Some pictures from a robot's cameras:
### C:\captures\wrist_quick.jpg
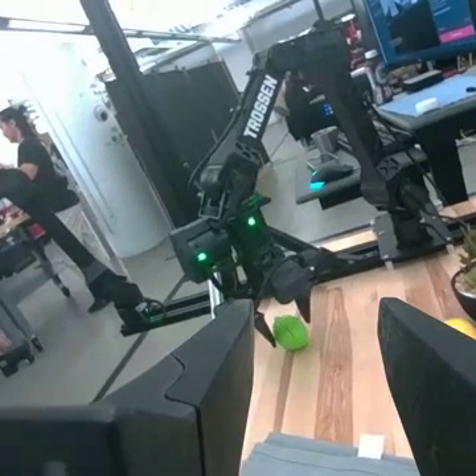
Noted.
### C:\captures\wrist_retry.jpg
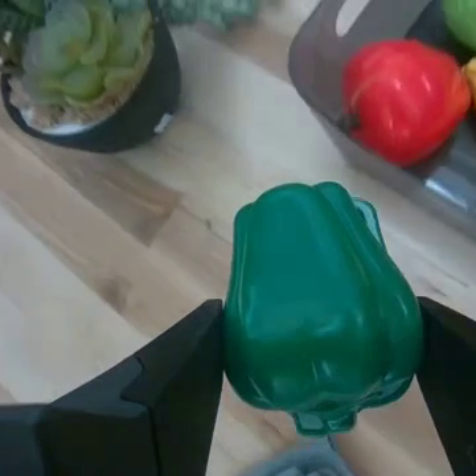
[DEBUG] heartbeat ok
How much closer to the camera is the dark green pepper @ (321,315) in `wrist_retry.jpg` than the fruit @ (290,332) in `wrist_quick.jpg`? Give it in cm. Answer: 55.5 cm
